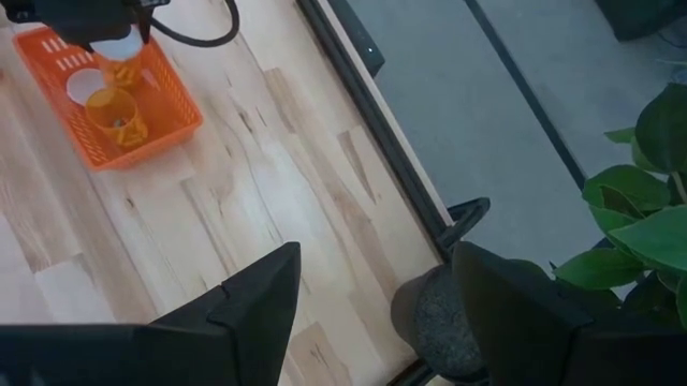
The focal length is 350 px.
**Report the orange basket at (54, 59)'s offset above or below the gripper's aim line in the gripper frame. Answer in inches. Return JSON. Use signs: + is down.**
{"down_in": -2.4}

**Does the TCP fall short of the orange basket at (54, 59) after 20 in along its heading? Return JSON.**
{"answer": false}

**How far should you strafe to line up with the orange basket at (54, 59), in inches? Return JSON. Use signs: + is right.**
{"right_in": -12.3}

